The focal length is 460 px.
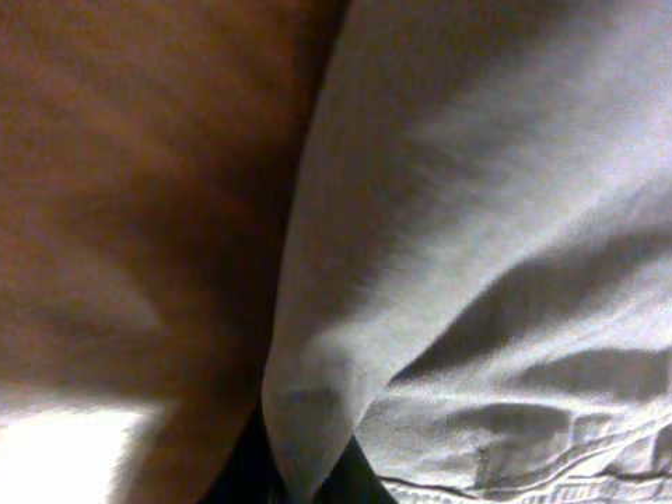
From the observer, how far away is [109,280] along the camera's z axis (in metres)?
0.066

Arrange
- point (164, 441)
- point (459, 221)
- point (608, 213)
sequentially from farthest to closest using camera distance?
point (608, 213), point (459, 221), point (164, 441)

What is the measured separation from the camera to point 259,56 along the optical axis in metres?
0.065

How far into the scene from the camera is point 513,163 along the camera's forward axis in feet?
0.362

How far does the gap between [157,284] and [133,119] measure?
0.026 meters

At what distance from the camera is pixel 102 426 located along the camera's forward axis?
3.02 inches

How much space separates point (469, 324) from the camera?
0.439 feet

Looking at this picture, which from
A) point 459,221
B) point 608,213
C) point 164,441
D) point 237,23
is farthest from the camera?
point 608,213

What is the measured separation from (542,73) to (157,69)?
84 millimetres

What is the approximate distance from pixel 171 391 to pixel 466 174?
0.256 ft

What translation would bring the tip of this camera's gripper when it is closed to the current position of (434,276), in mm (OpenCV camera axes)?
(33, -28, 24)

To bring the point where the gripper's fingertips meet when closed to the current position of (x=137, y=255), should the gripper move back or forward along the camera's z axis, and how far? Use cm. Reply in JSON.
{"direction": "back", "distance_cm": 2.8}

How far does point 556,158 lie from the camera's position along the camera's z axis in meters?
0.117

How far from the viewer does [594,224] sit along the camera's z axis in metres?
0.146

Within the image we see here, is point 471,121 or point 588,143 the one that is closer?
point 471,121

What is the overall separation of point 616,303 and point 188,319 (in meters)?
0.153

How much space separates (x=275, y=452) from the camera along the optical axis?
0.067 meters

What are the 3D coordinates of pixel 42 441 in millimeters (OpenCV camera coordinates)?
(-49, 32, 71)

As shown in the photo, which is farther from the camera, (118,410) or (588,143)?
(588,143)

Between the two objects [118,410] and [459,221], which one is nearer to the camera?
[118,410]

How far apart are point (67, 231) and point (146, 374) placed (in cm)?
3.0

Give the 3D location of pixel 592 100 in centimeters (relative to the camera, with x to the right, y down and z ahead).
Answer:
(6.3, -3.7, 11.6)

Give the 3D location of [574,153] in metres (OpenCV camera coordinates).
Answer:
(0.061, -0.025, 0.120)

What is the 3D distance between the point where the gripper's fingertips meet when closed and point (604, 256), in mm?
118

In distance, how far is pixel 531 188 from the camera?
0.118 metres

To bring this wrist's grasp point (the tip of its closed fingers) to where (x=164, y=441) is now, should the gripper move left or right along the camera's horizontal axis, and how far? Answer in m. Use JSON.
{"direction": "left", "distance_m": 0.025}

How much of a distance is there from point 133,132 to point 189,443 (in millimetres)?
64
